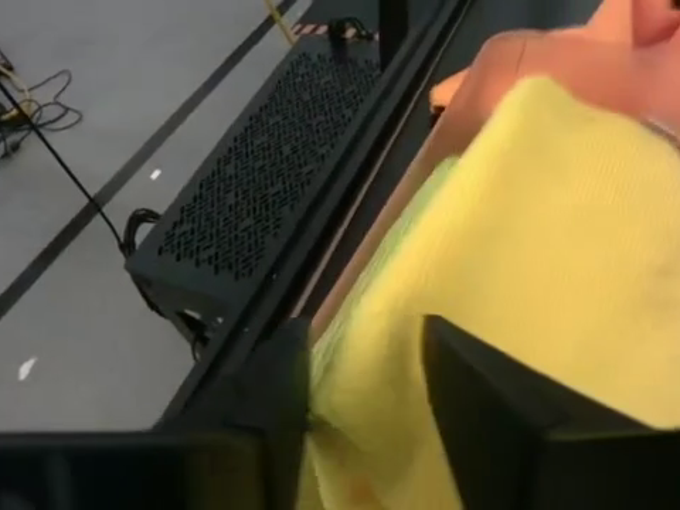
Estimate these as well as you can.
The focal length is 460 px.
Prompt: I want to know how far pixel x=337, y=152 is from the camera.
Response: 25.7 cm

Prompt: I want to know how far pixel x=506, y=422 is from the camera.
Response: 6.7 cm

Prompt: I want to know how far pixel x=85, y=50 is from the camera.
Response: 217.6 cm

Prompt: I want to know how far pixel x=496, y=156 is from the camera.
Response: 17.1 cm

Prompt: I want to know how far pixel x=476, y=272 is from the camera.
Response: 15.0 cm

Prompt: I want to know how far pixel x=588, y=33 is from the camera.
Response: 27.2 cm

